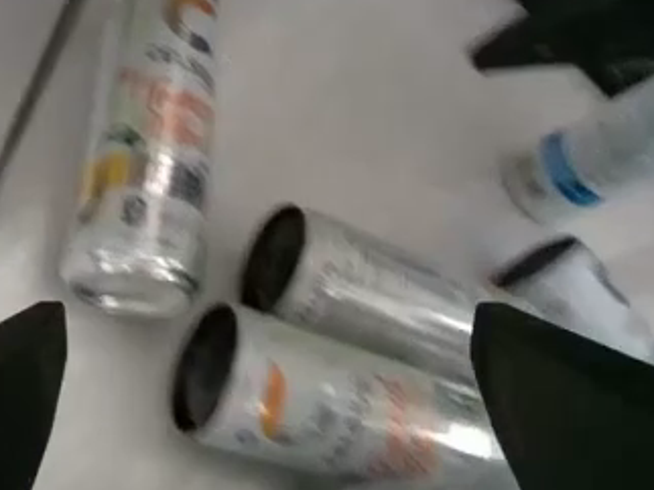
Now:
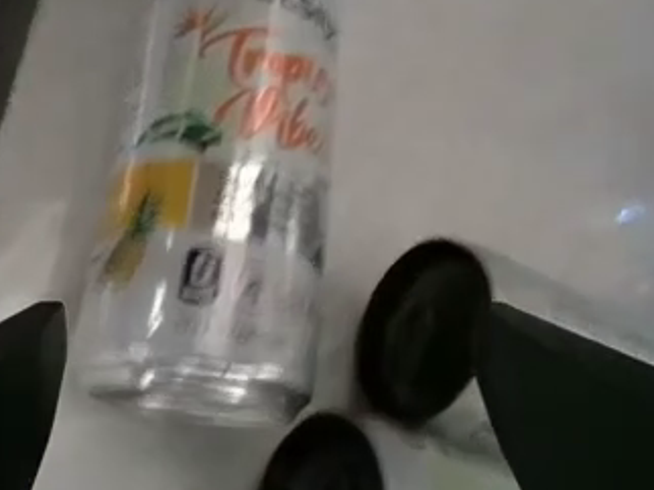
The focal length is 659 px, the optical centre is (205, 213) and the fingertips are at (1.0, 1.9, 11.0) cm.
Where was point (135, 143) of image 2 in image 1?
[94, 145]
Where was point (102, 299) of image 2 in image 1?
[78, 231]
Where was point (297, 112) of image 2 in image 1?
[187, 125]
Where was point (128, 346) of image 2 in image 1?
[93, 252]
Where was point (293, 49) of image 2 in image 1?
[184, 90]
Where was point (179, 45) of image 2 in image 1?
[117, 89]
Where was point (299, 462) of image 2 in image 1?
[203, 339]
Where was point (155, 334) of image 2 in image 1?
[108, 244]
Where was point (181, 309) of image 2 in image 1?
[123, 229]
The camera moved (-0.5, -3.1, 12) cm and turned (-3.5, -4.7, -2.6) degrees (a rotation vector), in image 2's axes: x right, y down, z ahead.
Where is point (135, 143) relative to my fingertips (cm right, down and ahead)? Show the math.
Match in image 1: (94, 145)
Lens distortion: small
Without the rotation = (94, 145) rotated by (3.5, 4.7, 2.6) degrees = (152, 101)
Shift in y = 101 - 143 = -42 px
Pixels from centre = 101 - 213 = -112 px
Depth = (focal length × move down - pixels from centre × move ahead) / shift = (659 × (-3.1) - (-112) × 12) / (-42) = (-2042.9 - (-1344)) / (-42) = -698.9 / (-42) = 16.6 cm
Right of the camera = (x - centre x) × depth / focal length = (135 - 205) × 16.6 / 659 = -1.8 cm
Down from the camera = (y - centre y) × depth / focal length = (143 - 213) × 16.6 / 659 = -1.8 cm
From the fingertips = (right, down, depth) - fingertips = (-1.8, -1.8, 16.6) - (1.0, 1.9, 11.0) = (-2.8, -3.7, 5.6) cm
Between the fingers? no
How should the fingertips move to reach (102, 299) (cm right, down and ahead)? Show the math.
Match in image 1: (78, 231)
Lens distortion: small
Without the rotation = (78, 231) rotated by (3.5, 4.7, 2.6) degrees = (134, 186)
Shift in y = 186 - 299 = -113 px
Pixels from centre = 186 - 213 = -27 px
Depth = (focal length × move down - pixels from centre × move ahead) / shift = (659 × (-3.1) - (-27) × 12) / (-113) = (-2042.9 - (-324)) / (-113) = -1718.9 / (-113) = 15.2 cm
Right of the camera = (x - centre x) × depth / focal length = (102 - 205) × 15.2 / 659 = -2.4 cm
Down from the camera = (y - centre y) × depth / focal length = (299 - 213) × 15.2 / 659 = 2.0 cm
From the fingertips = (right, down, depth) - fingertips = (-2.4, 2.0, 15.2) - (1.0, 1.9, 11.0) = (-3.4, 0.1, 4.2) cm
Between the fingers? no
